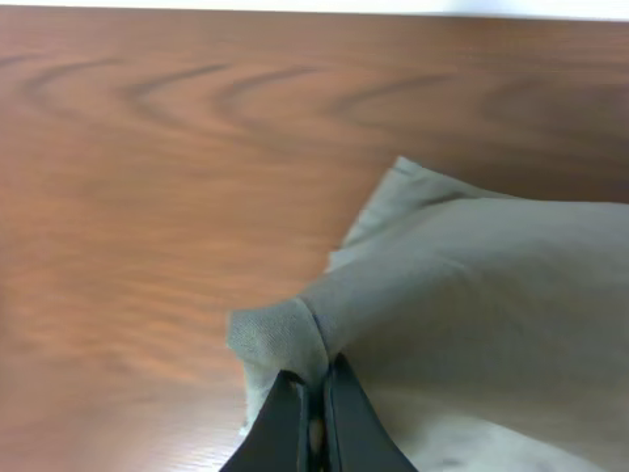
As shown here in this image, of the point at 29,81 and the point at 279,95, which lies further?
the point at 29,81

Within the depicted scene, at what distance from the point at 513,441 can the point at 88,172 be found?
412mm

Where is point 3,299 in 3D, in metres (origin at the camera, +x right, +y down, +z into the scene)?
(-0.277, 0.057, 0.374)

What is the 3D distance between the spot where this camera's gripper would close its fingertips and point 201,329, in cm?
26.7

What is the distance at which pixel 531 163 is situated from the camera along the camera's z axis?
0.338 metres

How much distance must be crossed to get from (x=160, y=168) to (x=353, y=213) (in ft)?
0.590

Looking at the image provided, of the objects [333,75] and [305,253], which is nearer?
[305,253]

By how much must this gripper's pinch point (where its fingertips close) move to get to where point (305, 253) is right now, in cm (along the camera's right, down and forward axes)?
(-0.6, -2.0, 25.2)

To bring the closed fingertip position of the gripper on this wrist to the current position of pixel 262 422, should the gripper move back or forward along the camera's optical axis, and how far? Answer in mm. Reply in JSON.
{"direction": "back", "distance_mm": 30}

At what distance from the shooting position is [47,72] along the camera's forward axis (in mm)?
429

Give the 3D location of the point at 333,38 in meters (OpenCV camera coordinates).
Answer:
(0.018, -0.182, 0.391)

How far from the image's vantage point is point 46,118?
41.5 centimetres

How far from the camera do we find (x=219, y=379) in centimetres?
33.1

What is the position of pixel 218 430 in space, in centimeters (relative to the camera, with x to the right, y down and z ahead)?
(-7.3, 14.8, 32.2)

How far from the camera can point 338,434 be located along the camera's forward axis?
0.061 meters

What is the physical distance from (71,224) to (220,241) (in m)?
0.144

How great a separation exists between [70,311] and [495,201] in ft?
1.195

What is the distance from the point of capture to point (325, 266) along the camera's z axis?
341mm

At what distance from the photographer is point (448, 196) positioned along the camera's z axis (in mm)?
341

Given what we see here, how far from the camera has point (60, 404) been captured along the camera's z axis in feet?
1.128

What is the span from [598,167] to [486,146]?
0.279 ft

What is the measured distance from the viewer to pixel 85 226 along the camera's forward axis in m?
0.380

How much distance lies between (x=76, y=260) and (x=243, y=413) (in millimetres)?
199

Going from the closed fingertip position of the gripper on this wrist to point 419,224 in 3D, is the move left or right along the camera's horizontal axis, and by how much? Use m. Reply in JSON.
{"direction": "right", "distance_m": 0.082}

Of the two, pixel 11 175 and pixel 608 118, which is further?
pixel 11 175
